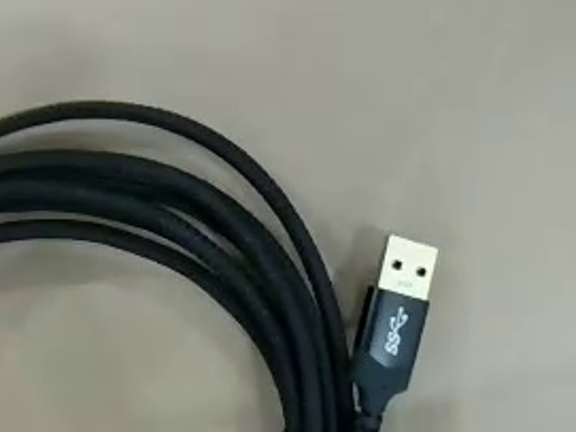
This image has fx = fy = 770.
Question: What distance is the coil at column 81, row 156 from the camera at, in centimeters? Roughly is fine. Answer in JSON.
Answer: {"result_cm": 17}

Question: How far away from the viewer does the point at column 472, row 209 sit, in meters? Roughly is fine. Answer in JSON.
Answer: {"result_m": 0.18}

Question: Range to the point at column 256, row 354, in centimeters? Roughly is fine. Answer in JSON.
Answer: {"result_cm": 18}

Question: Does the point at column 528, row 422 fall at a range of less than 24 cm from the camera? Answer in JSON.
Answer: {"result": true}

